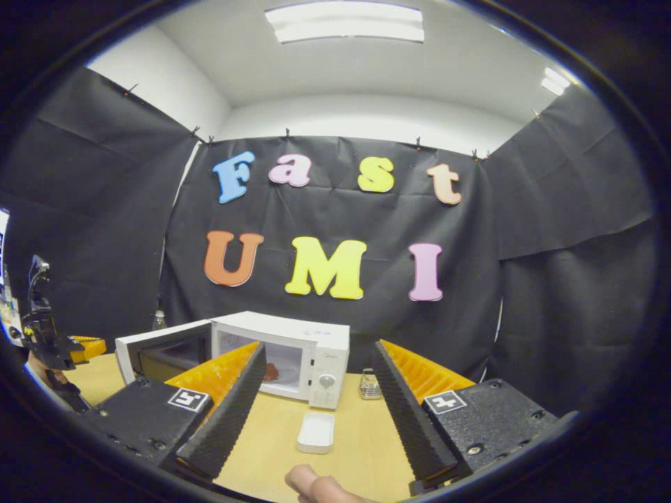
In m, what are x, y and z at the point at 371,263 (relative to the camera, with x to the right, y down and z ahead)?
(0.170, 0.061, 1.042)

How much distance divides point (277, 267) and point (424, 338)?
0.80 m

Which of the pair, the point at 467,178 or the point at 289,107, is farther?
the point at 289,107

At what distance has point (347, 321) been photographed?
97.2 cm

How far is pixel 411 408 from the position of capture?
0.07 meters

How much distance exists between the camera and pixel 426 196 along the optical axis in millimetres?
1100

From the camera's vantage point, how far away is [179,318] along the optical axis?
82.3 cm

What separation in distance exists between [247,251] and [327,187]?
55.3cm

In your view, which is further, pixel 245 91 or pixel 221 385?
pixel 245 91

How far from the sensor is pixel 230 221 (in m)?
1.03

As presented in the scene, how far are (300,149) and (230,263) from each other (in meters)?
0.84

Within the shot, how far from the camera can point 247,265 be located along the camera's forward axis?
99.5 centimetres

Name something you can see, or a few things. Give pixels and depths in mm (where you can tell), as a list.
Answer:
- small empty white dish (316, 431)
- microwave (312, 349): 532 mm
- table (354, 447)

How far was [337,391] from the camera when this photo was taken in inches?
19.02

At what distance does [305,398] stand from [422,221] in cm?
100.4

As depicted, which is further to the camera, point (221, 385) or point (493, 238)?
point (493, 238)

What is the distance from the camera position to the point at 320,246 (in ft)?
3.49

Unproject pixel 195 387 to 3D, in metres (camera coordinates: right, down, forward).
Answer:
(-0.067, 0.076, 0.075)
